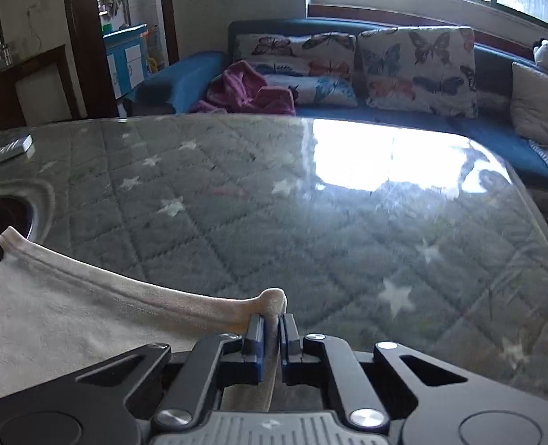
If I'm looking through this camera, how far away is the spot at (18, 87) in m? 1.89m
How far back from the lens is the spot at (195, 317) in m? 0.16m
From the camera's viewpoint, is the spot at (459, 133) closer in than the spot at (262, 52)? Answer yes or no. Yes
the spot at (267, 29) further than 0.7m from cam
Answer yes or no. Yes
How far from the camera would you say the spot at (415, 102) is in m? 1.41m
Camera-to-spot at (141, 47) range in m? 2.93m
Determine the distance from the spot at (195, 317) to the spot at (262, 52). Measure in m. 1.61m
